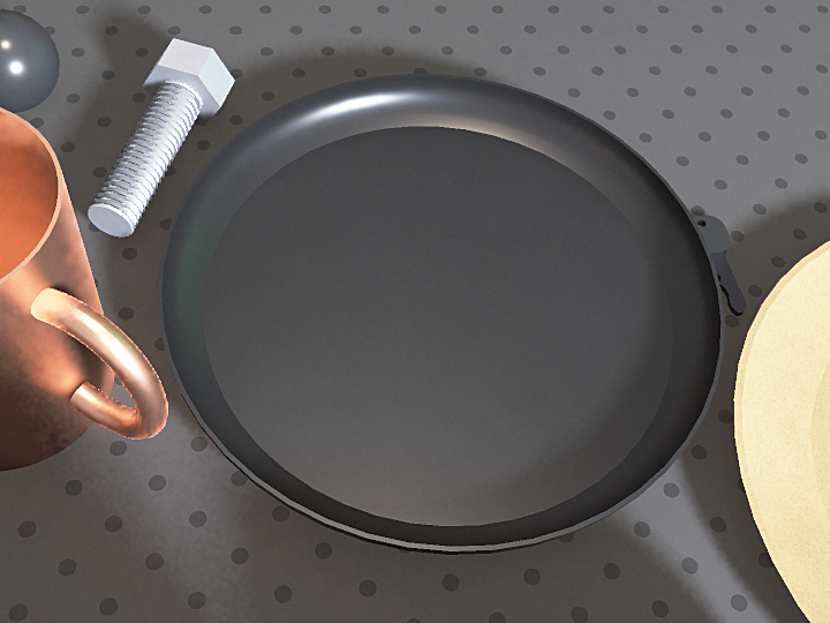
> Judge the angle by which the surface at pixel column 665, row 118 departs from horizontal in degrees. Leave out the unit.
0
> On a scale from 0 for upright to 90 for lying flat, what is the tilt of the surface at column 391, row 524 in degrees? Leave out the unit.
61
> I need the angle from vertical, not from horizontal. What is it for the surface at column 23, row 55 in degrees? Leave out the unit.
41
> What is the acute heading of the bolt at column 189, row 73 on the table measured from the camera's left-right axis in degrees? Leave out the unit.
74
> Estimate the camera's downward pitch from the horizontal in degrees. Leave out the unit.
57
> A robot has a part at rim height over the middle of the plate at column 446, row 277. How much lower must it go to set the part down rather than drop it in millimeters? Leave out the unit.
17
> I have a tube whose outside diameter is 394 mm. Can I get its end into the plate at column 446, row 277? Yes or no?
no
